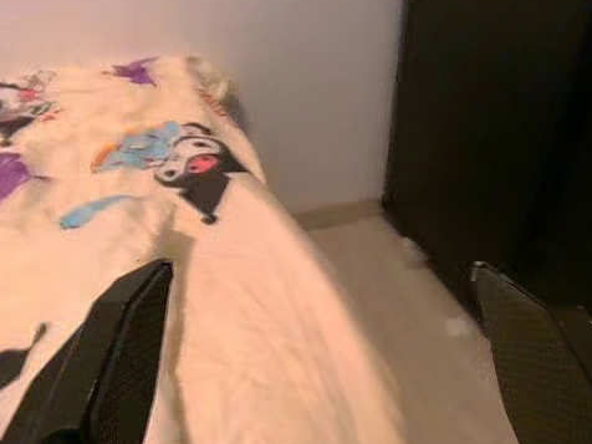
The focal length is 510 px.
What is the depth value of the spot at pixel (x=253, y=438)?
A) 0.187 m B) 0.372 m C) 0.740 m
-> B
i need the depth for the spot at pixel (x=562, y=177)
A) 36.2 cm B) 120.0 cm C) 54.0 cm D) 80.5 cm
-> D
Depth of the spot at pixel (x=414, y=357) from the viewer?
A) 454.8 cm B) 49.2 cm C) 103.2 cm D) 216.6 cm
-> C
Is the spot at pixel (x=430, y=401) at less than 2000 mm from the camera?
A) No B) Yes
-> B
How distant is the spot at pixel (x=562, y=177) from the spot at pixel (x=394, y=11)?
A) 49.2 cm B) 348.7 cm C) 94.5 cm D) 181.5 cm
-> A
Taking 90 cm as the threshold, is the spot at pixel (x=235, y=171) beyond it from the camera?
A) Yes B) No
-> B
